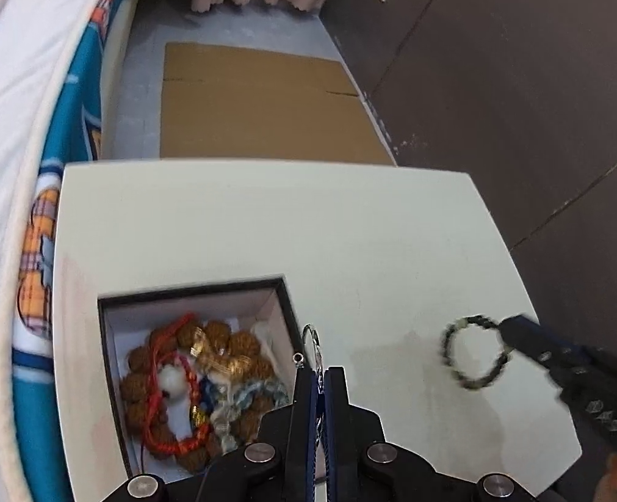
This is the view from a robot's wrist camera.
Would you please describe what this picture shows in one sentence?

A black gripper holds a shiny metal ring-shaped item above a white table, where an open box of beaded and corded jewelry sits and a dark beaded bracelet lies to the right.

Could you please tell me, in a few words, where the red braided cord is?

Inside the open dark-edged box.

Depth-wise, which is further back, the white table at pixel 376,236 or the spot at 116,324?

The white table at pixel 376,236.

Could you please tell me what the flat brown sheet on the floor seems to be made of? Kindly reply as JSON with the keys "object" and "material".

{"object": "flat brown sheet on the floor", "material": "cardboard"}

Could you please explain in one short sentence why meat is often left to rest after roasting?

Resting helps the meat keep more of its juices when it is cut.

